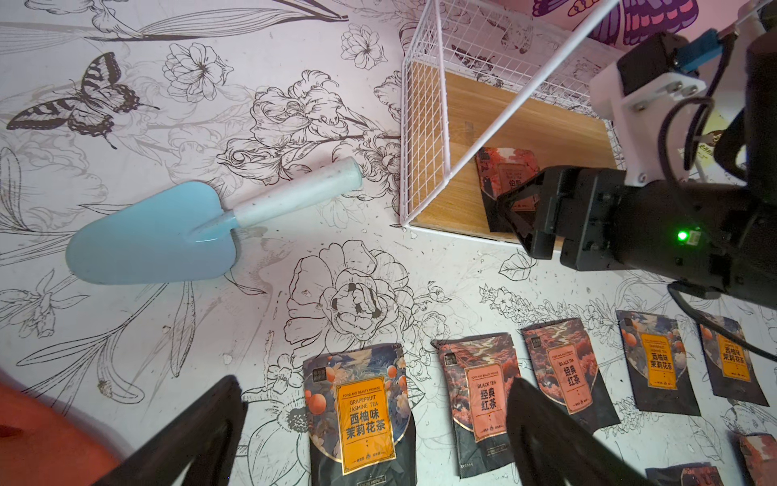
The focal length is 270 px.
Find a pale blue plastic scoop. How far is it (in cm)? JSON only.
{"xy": [166, 240], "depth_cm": 19.2}
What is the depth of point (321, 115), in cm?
26.9
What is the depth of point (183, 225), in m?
0.199
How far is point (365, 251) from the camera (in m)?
0.237
